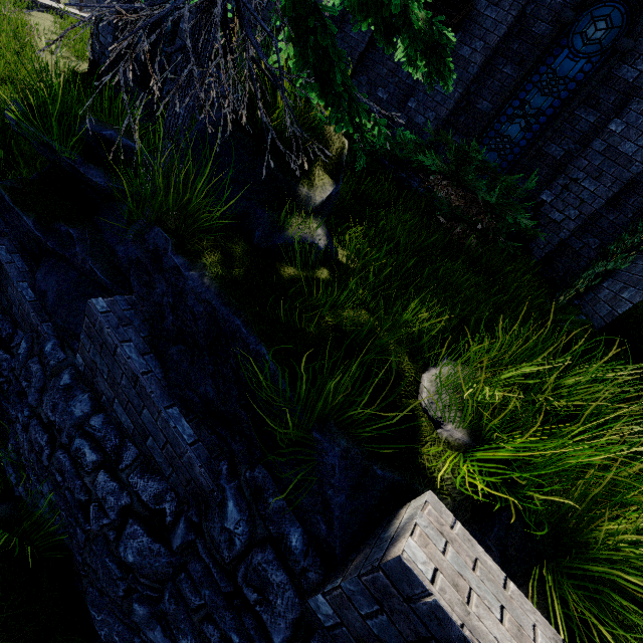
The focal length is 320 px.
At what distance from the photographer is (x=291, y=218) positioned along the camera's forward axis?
343cm

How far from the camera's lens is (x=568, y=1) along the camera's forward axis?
6195 mm

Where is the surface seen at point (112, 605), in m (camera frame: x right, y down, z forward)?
(-1.86, 2.52, 2.86)

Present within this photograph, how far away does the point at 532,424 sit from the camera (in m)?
2.65

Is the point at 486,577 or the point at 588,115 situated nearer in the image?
the point at 486,577

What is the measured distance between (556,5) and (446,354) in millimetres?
8062

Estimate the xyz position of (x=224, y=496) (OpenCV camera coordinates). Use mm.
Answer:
(-701, 1268, 2326)

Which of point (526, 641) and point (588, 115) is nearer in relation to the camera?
point (526, 641)

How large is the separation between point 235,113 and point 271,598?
4827 millimetres

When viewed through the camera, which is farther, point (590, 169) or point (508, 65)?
point (508, 65)

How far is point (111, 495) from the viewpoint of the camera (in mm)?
2832

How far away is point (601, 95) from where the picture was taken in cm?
620

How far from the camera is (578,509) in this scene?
87.0 inches

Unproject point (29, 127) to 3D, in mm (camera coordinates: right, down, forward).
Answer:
(-3950, -2631, 4352)

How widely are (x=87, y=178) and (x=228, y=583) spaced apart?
5.12 metres

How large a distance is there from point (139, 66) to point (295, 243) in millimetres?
9487

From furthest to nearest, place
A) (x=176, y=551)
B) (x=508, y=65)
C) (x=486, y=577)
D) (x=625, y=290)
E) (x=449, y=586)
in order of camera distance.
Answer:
(x=508, y=65) → (x=625, y=290) → (x=176, y=551) → (x=486, y=577) → (x=449, y=586)

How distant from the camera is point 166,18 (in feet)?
26.9

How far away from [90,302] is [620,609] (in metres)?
4.32

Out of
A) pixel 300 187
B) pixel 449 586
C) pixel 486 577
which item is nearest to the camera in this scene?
pixel 449 586

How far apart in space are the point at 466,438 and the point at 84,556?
12.1 ft

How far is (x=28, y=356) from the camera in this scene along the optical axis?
12.6 ft

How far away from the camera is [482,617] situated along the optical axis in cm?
154
